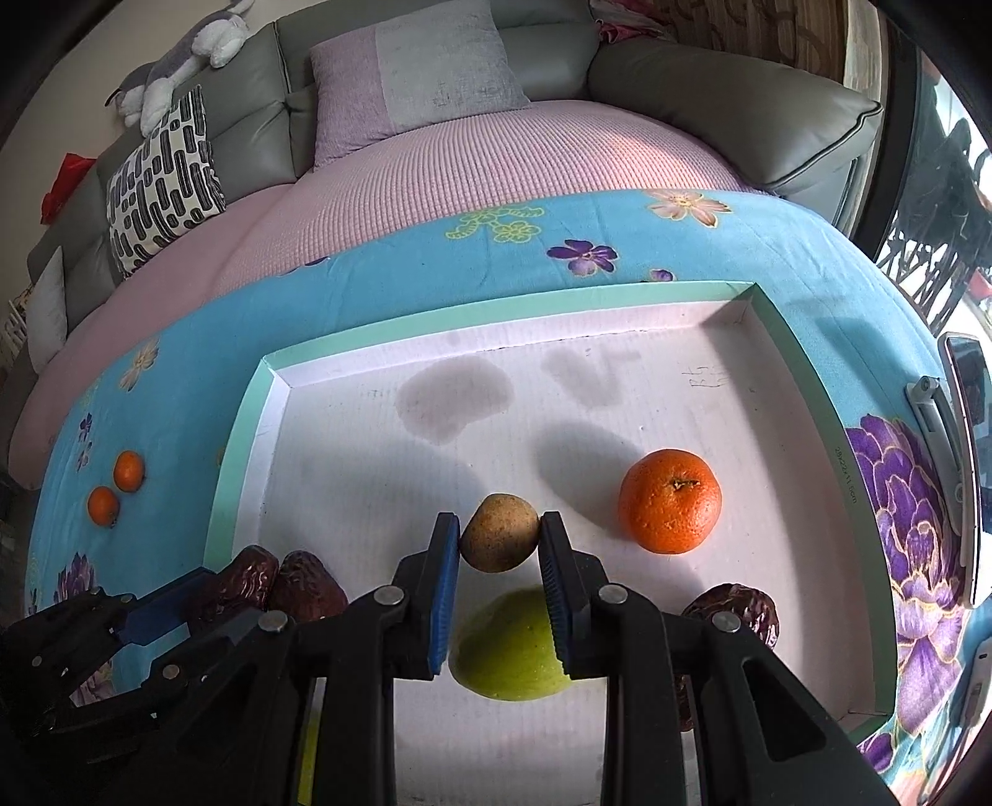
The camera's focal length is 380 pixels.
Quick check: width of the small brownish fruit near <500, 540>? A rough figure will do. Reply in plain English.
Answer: The width of the small brownish fruit near <500, 540> is 2 cm.
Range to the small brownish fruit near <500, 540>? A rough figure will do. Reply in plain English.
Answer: The distance from the camera to the small brownish fruit near <500, 540> is 11 cm.
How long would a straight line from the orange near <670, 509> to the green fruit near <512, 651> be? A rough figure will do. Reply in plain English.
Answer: As the crow flies, the orange to the green fruit near <512, 651> is 7 cm.
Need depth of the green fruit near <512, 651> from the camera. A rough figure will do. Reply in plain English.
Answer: Seen from the camera, the green fruit near <512, 651> lies at a depth of 10 cm.
